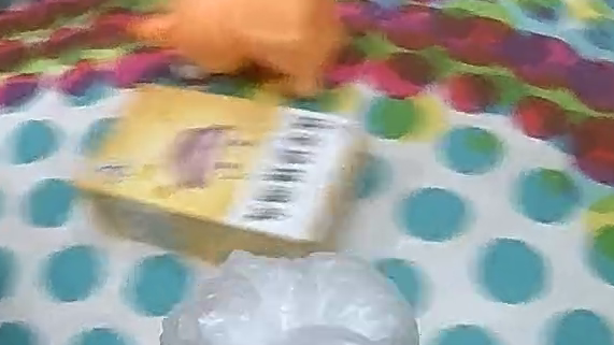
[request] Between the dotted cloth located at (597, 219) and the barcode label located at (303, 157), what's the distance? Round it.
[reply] About 11 cm, straight-line.
